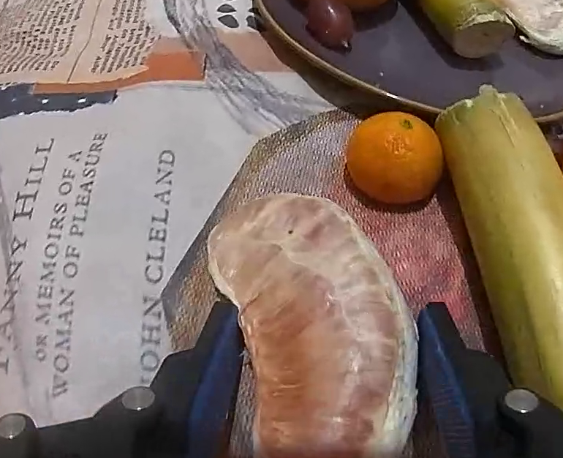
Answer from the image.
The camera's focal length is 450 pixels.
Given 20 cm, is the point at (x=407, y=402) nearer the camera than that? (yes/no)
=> Yes.
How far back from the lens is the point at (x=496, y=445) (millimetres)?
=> About 66 mm.
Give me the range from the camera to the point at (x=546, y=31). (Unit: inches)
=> About 7.6 in from the camera.
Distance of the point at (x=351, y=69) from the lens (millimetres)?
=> The camera is 182 mm from the point at (x=351, y=69).
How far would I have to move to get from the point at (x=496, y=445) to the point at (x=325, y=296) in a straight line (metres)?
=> They're about 0.056 m apart.
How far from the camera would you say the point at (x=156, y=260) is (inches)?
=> The camera is 5.2 in from the point at (x=156, y=260).
